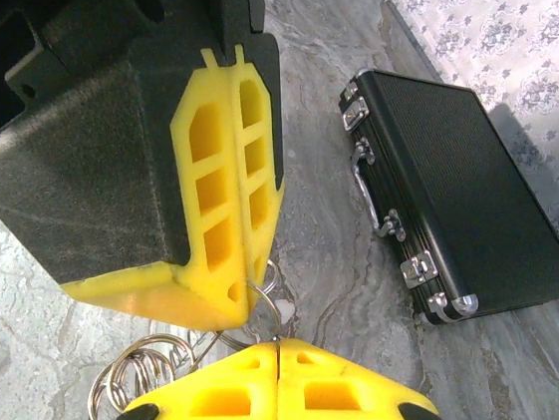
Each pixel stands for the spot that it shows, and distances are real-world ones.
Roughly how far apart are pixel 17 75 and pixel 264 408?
0.07 meters

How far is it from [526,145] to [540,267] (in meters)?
0.24

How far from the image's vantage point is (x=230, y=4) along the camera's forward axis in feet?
0.25

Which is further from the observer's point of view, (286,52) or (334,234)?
(286,52)

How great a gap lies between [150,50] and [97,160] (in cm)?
2.0

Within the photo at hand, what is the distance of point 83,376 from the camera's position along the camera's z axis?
0.847 feet

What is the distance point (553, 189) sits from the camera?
1.798ft

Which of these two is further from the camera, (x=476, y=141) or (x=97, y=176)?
(x=476, y=141)

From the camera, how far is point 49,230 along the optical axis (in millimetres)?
76

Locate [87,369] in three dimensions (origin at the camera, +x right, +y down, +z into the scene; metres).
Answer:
(-0.132, 0.109, 0.261)

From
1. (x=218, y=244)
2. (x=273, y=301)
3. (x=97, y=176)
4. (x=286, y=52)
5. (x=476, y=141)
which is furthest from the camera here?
(x=286, y=52)

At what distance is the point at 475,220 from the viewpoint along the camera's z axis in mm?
403

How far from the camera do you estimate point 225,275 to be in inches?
3.31

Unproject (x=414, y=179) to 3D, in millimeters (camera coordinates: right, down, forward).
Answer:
(136, -31, 397)

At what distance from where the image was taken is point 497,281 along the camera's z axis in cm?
37.0

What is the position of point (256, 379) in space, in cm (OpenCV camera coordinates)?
(-0.4, 3.2, 7.2)

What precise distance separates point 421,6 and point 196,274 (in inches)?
31.00

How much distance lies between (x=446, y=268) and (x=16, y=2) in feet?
1.19

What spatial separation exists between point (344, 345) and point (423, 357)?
0.292 feet

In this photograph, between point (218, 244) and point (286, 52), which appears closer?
point (218, 244)

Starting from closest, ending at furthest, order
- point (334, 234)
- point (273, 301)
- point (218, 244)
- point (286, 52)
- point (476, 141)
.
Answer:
point (218, 244)
point (273, 301)
point (334, 234)
point (476, 141)
point (286, 52)

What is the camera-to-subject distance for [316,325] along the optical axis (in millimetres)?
347

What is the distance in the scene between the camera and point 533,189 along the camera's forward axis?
570mm
